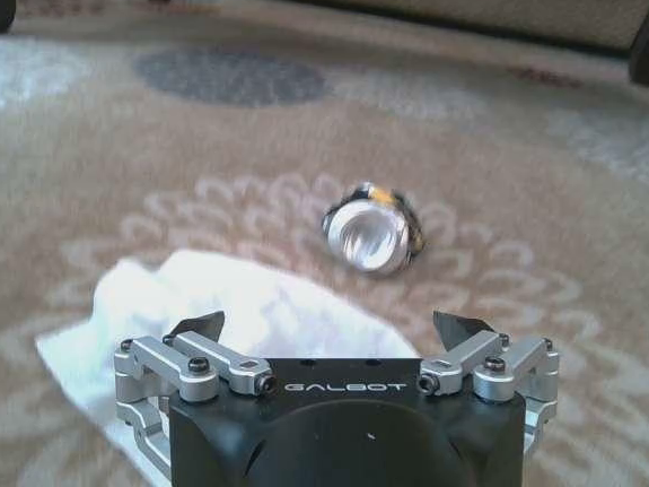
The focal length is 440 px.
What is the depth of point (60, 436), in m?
0.229
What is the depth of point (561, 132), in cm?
78.1
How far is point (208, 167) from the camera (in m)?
0.500
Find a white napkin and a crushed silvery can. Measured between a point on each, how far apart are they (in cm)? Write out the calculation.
White napkin: at (282, 314), depth ≈ 29.8 cm
Crushed silvery can: at (373, 229), depth ≈ 36.7 cm
Offset in the image plane ≈ 9.0 cm
Depth offset = 36.7 − 29.8 = 6.9 cm
Straight-line distance = √(offset in the image plane² + depth offset²) = √(9.0² + 6.9²) = 11.3 cm
